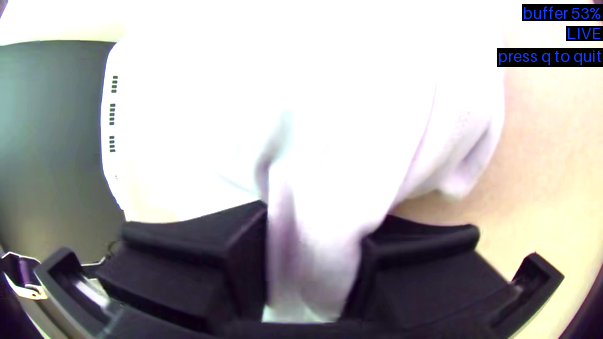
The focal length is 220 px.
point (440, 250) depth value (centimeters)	3.9
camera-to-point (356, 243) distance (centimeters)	6.1
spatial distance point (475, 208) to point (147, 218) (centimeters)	48.8
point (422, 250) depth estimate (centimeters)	3.9
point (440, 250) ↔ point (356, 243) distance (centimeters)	2.8
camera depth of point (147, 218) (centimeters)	33.3
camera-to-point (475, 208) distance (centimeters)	8.2
